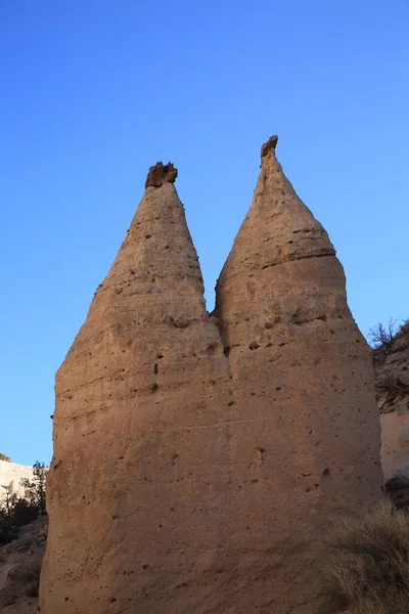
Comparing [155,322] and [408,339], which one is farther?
[408,339]

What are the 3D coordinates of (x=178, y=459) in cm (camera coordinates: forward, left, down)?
(793, 29, 168)

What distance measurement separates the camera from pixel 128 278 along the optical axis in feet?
29.9

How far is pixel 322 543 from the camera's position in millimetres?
7746

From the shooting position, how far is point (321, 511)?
793 centimetres

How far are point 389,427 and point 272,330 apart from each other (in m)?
7.53

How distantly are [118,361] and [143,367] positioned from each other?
34cm

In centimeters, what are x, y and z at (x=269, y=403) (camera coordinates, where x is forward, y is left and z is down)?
(825, -74, 110)

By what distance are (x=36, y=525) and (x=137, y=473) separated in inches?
351

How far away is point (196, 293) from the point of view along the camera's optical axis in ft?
29.5

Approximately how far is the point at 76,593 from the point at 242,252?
4644 millimetres

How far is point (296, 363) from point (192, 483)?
1.85m

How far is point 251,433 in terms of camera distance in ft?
26.6

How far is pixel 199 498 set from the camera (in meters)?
7.79

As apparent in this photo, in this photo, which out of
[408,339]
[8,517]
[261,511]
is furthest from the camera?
[408,339]

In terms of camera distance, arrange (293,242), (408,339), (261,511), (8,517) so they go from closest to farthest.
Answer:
(261,511) → (293,242) → (8,517) → (408,339)

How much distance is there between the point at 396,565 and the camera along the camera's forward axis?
23.1 ft

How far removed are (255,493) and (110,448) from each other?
167 centimetres

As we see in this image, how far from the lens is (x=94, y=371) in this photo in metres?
8.66

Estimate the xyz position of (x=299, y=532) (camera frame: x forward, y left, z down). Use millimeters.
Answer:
(7785, -1018, 2426)

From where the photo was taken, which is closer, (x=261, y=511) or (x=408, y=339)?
(x=261, y=511)

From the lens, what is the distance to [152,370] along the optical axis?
830cm
